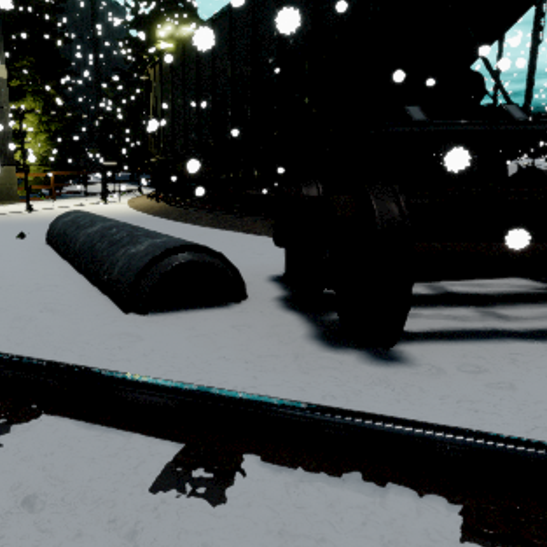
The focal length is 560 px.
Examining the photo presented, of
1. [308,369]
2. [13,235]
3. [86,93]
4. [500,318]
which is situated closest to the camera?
[308,369]

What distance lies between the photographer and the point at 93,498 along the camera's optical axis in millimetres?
1523

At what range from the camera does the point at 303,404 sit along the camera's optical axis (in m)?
1.83

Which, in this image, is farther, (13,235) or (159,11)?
(159,11)

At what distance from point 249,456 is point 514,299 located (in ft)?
11.8

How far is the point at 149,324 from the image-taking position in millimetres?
3915

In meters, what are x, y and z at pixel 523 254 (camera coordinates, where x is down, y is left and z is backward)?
(-0.09, -1.40, -3.65)

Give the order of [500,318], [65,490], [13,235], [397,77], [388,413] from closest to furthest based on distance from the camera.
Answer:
1. [65,490]
2. [388,413]
3. [500,318]
4. [397,77]
5. [13,235]

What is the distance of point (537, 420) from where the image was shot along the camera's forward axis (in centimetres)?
244

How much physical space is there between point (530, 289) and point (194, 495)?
14.2ft

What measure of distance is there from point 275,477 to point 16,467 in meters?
0.84

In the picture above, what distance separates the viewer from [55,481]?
1631mm

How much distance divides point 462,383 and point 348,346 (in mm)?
724

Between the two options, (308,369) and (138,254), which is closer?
(308,369)

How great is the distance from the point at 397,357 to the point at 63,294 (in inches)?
119

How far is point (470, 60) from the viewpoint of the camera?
10628 millimetres

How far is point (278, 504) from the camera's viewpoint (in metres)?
1.60

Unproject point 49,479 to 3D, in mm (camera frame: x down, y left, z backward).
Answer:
(663, 716, -1643)

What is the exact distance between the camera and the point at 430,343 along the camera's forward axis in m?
3.59

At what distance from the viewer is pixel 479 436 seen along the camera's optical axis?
167 cm

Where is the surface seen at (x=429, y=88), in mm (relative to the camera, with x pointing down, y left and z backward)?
(-2677, -2155, -9162)

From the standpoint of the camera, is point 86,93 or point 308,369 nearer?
point 308,369

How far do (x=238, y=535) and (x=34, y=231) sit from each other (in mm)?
10645
